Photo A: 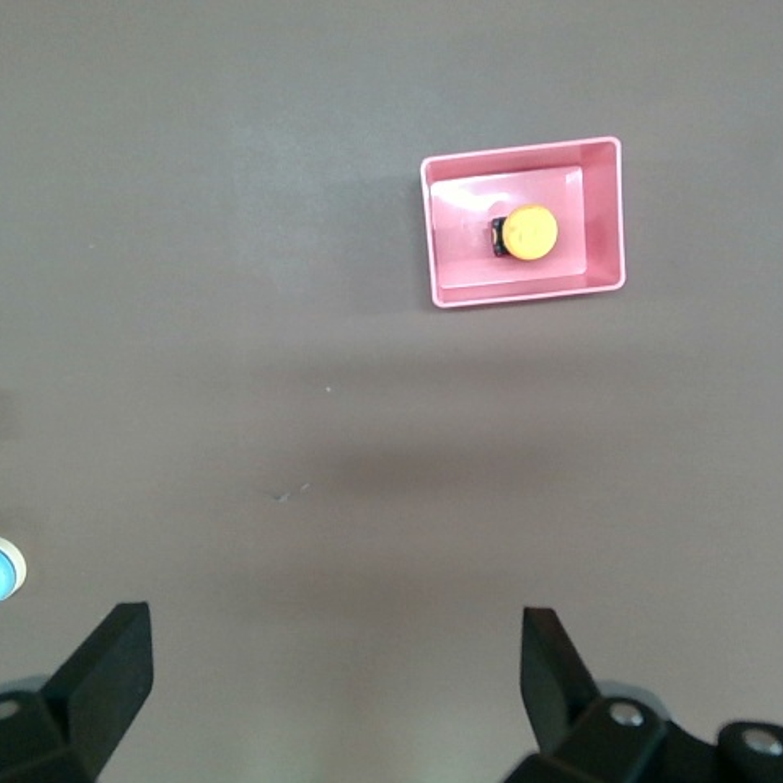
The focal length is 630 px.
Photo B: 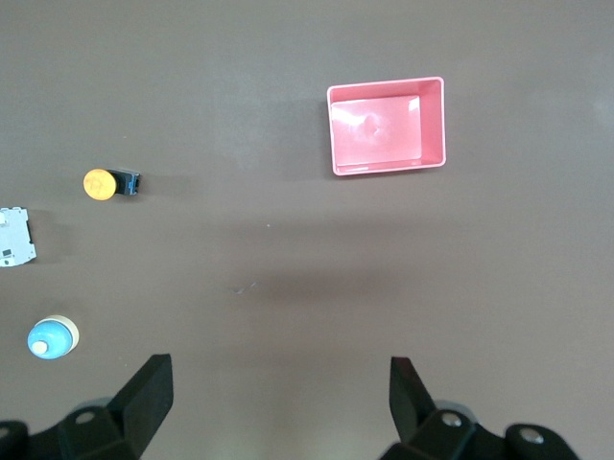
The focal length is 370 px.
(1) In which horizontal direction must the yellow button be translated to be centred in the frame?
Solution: Right
